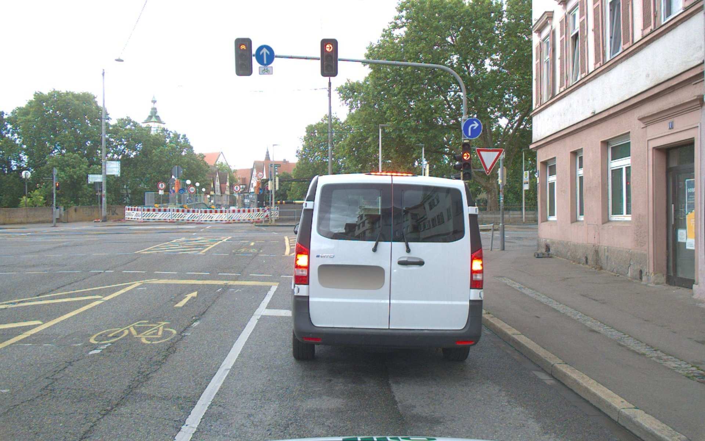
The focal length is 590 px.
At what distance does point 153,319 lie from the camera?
826cm

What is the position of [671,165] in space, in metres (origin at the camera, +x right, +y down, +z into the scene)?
(6.01, -0.94, 11.39)

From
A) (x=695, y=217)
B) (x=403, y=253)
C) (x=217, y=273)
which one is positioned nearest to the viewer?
(x=403, y=253)

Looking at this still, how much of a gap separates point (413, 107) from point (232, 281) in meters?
35.8

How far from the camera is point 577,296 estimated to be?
34.3ft

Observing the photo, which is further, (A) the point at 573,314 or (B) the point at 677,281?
(B) the point at 677,281

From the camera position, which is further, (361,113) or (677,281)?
(361,113)

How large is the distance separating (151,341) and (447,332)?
3556 millimetres

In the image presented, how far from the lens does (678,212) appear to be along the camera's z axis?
10886 mm

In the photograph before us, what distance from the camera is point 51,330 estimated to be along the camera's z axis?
744 centimetres

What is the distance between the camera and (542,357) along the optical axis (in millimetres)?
6359

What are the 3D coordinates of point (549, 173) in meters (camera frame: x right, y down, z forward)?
(6.13, -1.33, 19.03)

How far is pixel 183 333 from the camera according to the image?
7416 millimetres

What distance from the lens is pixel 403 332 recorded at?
541cm

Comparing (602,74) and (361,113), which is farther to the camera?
(361,113)

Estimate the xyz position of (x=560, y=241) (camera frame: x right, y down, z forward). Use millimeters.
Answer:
(5857, 690, 17147)

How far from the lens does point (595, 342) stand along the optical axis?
689 cm

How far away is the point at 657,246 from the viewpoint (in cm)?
1143

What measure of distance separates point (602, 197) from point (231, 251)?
37.0ft

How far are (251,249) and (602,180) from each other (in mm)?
11108

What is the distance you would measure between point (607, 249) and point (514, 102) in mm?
37734

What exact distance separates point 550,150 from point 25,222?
1597 inches

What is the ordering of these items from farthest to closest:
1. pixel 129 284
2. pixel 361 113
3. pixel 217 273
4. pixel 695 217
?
pixel 361 113 > pixel 217 273 > pixel 129 284 > pixel 695 217
